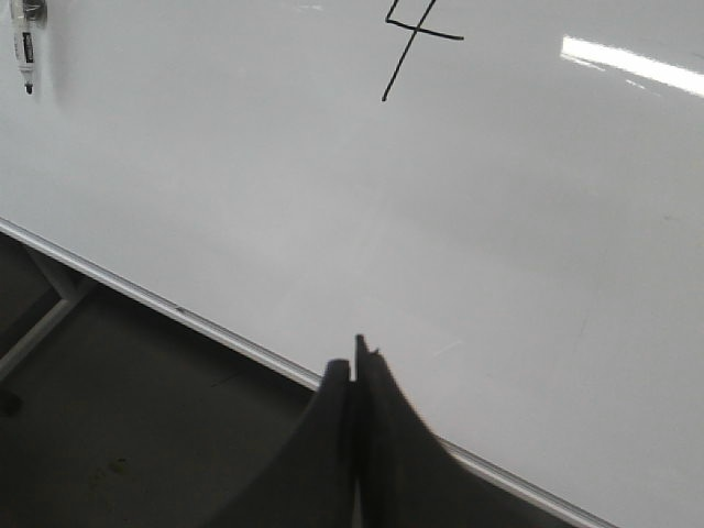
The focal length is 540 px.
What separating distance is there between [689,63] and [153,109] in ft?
1.395

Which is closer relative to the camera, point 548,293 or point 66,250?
point 548,293

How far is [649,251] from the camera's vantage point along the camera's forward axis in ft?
1.212

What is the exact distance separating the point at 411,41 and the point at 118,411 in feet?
3.607

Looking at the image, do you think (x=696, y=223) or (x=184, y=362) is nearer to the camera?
(x=696, y=223)

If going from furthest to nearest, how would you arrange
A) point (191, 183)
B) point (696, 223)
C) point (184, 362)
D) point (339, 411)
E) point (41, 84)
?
point (184, 362) > point (41, 84) > point (191, 183) > point (696, 223) > point (339, 411)

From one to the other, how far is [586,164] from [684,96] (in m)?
0.068

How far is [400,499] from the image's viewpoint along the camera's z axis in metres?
0.066

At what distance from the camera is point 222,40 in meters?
0.457

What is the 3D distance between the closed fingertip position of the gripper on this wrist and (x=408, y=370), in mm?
367

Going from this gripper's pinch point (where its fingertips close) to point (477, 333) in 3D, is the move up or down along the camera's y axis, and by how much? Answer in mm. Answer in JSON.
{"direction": "down", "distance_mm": 34}

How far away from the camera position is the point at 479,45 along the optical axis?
1.245 feet

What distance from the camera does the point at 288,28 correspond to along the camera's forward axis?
431mm

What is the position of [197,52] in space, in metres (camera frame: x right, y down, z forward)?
(-0.130, -0.172, 0.470)

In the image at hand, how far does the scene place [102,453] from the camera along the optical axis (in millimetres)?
1149

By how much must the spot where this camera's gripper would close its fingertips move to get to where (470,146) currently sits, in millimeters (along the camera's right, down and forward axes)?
(86, -109, 283)

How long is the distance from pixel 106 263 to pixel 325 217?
27.3cm

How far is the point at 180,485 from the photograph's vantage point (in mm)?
1111

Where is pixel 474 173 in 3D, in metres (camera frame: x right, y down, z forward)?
(0.094, -0.058, 0.403)

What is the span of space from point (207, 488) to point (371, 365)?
1136 millimetres

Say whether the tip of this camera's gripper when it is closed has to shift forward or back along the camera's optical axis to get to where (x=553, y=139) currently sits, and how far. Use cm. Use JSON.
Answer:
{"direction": "forward", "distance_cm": 25.9}

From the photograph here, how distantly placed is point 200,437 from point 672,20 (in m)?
1.120

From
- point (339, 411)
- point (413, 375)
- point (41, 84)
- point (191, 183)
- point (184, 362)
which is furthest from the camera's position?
point (184, 362)

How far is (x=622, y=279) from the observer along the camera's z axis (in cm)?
38.1

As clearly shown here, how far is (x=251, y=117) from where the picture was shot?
466mm

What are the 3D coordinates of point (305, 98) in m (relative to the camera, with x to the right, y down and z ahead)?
(-0.035, -0.125, 0.442)
